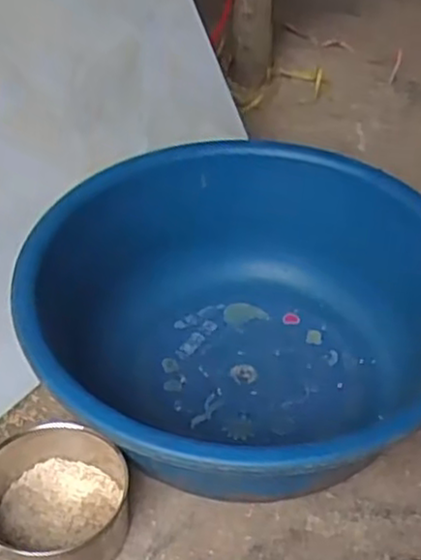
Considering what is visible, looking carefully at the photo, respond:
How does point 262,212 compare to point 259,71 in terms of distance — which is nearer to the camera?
point 262,212

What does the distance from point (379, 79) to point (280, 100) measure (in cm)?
19.1

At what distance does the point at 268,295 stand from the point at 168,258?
0.120 metres

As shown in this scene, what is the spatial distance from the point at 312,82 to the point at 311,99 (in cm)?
4.2

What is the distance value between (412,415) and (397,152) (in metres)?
0.596

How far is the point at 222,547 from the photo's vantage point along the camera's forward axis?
58.9 centimetres

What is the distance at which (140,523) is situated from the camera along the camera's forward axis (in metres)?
0.606

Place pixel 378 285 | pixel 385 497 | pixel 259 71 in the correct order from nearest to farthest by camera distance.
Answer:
pixel 385 497, pixel 378 285, pixel 259 71

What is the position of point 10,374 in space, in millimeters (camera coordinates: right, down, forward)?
(-193, 94, 694)

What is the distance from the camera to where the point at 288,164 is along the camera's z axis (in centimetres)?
77.1

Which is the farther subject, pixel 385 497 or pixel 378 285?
pixel 378 285

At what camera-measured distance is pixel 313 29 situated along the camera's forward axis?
1291 mm

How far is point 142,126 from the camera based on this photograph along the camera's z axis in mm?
810

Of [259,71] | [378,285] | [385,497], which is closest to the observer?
[385,497]

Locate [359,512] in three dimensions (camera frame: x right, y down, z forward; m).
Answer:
(0.135, 0.209, 0.613)

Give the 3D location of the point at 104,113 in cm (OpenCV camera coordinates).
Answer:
(-10.9, -16.8, 78.0)

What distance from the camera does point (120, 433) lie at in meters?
0.504

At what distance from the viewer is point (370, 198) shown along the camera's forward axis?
2.438 ft

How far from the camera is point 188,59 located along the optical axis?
2.769 feet

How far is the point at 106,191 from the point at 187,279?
13.1 centimetres

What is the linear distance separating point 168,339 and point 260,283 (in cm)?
12.7

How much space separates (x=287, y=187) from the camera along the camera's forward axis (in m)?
0.781

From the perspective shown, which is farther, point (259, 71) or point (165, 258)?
point (259, 71)
